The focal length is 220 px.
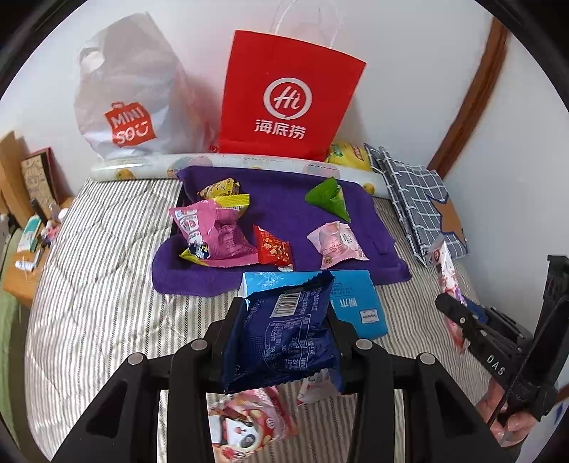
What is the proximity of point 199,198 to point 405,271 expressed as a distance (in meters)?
0.364

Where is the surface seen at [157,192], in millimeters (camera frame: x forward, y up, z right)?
(331, 96, -215)

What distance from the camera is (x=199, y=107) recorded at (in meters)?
0.343

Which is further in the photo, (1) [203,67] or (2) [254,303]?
(1) [203,67]

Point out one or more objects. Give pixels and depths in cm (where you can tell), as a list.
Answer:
- bed (88, 285)
- purple towel (284, 199): 37.9 cm

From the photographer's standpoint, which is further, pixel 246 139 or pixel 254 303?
pixel 246 139

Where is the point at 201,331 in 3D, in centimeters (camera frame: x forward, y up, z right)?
(22.3, -9.5, -8.9)

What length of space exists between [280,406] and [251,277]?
0.457ft

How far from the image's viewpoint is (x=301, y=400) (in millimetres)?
198

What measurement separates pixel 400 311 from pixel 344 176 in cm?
27.9

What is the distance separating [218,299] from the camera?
0.251 meters

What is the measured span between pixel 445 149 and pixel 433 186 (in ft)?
0.629

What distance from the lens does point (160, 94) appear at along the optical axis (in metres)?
0.240

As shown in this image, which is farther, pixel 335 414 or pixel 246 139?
pixel 246 139

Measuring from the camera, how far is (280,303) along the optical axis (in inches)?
4.28

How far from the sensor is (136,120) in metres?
0.264

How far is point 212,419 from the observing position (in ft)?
0.464

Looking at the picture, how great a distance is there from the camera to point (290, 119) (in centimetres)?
35.7
